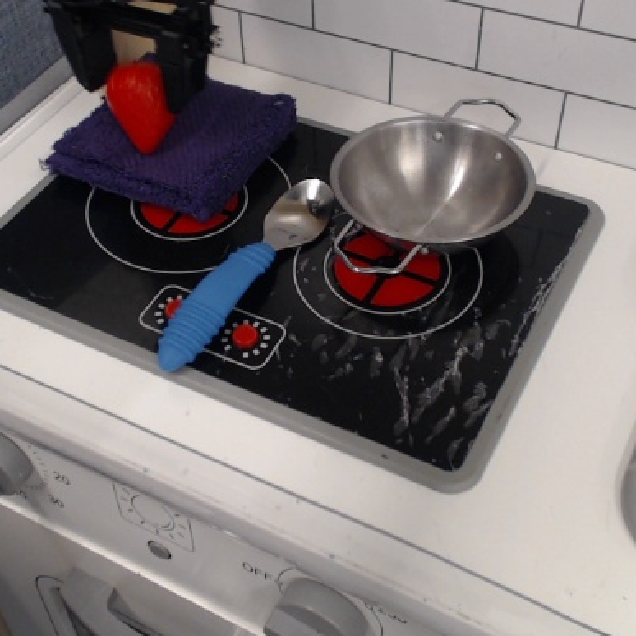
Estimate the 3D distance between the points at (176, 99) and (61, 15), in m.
0.071
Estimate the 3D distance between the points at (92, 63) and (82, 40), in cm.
1.6
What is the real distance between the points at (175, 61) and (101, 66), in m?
0.069
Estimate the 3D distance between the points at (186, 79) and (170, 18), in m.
0.030
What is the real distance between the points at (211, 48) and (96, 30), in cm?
7.9
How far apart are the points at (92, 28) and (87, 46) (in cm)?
1.2
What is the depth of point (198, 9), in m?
0.473
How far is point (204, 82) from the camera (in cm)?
52.1
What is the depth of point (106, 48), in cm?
53.6
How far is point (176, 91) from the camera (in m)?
0.501
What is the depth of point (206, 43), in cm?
48.3
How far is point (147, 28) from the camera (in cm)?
49.4
